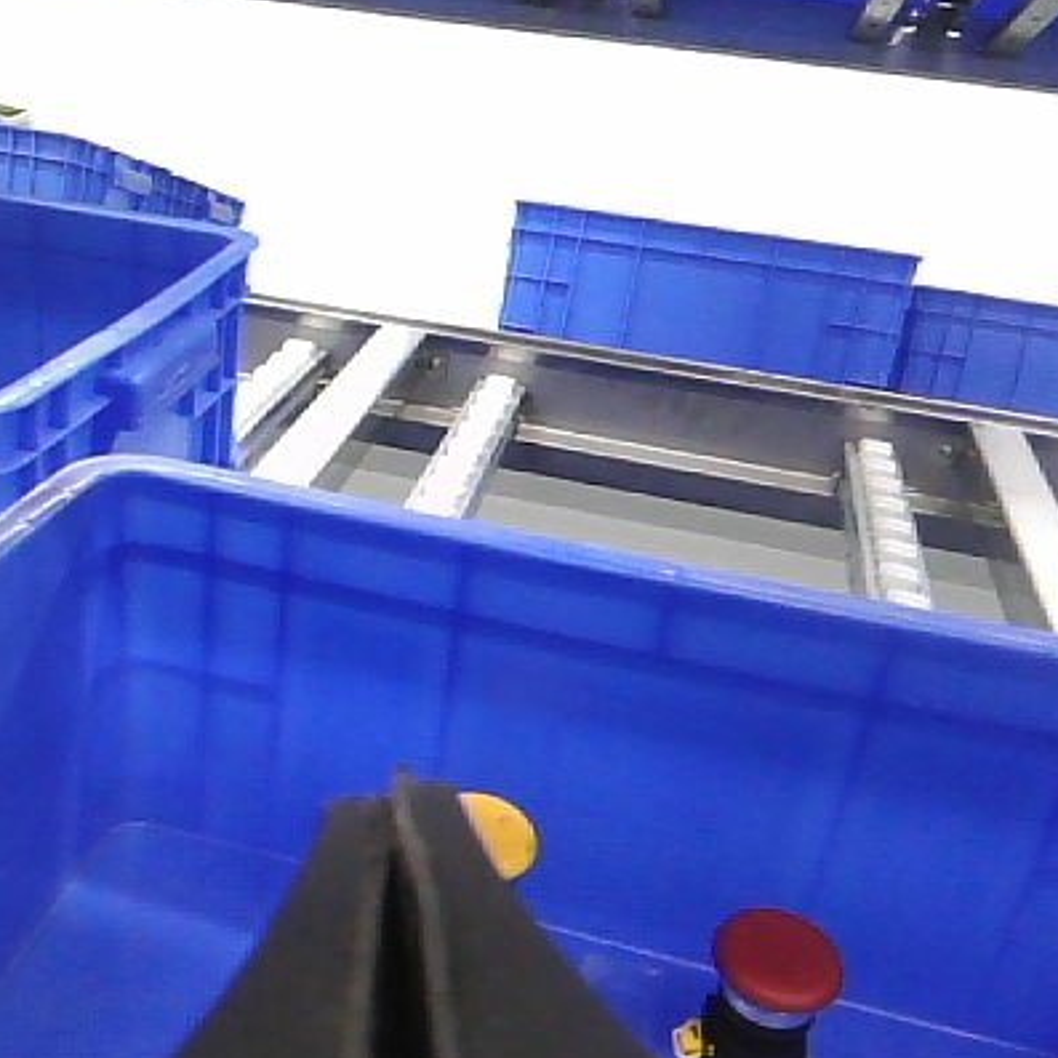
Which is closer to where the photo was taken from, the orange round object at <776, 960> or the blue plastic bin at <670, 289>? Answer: orange round object
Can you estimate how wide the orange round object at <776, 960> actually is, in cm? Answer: 3.6
